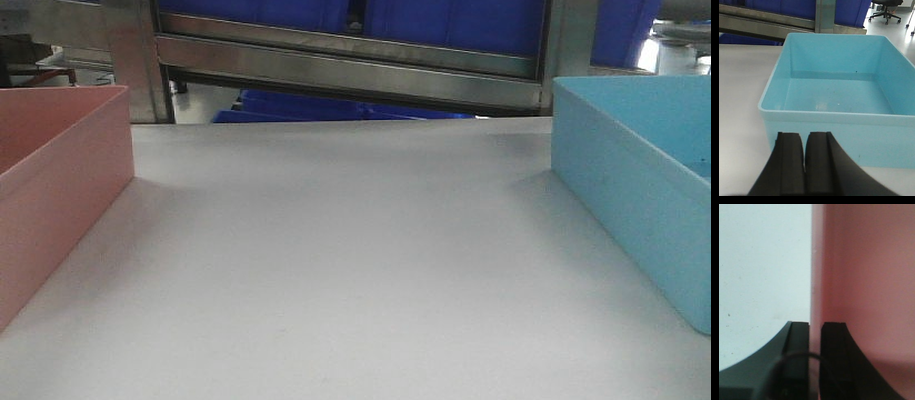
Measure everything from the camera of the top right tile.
What's the depth of the point at (793, 130) in this frame in cm? Return JSON. -> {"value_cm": 25.8}
Say the depth of the point at (893, 95). I need it in cm. Return JSON. -> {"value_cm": 41.6}
is the point at (729, 141) more distant from the lens than the point at (830, 44)
Return JSON. -> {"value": false}
If I'm looking through this camera, how far away is the point at (876, 161) in cm? Return JSON. -> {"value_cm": 29.4}
Of the two, the point at (878, 154) and the point at (857, 177), which one is farther back? Return JSON. -> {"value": "point at (878, 154)"}
Please give distance of the point at (830, 44) from the point at (793, 130). I need it in cm. Return JSON. -> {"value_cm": 31.7}
